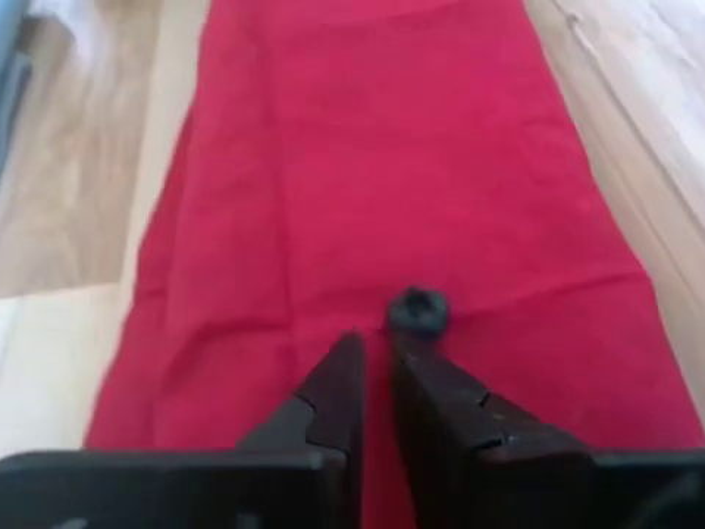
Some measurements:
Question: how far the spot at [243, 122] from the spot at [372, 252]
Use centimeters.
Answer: 6.7 centimeters

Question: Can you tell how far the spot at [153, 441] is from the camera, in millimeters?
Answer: 109 millimeters

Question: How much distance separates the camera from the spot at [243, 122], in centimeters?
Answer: 15.8 centimeters

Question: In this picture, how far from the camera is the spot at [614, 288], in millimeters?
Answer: 121 millimeters

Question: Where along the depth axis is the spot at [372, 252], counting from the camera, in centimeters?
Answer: 13.0 centimeters

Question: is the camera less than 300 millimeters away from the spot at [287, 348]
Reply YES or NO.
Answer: YES

